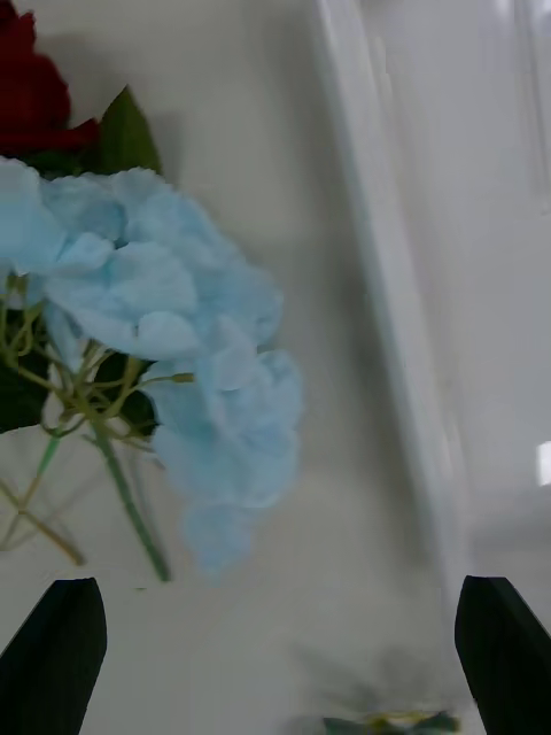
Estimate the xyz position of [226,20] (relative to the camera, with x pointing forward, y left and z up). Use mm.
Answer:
(188, 18, 147)

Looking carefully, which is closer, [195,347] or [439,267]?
[195,347]

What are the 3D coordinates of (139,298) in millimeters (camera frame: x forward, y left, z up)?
(147, 42, 23)

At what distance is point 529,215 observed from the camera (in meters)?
0.19

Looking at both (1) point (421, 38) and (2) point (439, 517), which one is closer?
(1) point (421, 38)

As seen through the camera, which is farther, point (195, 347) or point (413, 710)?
point (413, 710)

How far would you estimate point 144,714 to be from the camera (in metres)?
0.34

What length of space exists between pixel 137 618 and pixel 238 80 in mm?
326

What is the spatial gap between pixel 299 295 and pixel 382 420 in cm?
7.7

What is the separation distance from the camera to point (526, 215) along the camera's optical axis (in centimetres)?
18.9

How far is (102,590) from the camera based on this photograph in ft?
0.99

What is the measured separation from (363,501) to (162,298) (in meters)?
0.17

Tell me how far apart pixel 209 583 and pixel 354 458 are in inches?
5.11

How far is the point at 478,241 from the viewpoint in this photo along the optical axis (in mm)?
195

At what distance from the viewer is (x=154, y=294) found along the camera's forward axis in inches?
5.76

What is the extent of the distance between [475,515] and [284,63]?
0.773 feet

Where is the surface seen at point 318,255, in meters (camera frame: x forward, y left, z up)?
(0.212, -0.023, 0.053)

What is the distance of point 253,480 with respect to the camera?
0.17 m

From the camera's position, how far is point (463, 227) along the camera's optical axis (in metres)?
0.19

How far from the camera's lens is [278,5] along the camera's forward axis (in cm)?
18.3

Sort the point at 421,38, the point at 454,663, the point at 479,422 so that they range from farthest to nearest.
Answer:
the point at 454,663
the point at 479,422
the point at 421,38

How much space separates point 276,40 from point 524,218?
0.13 meters

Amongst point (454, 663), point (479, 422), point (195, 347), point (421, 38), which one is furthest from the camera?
point (454, 663)
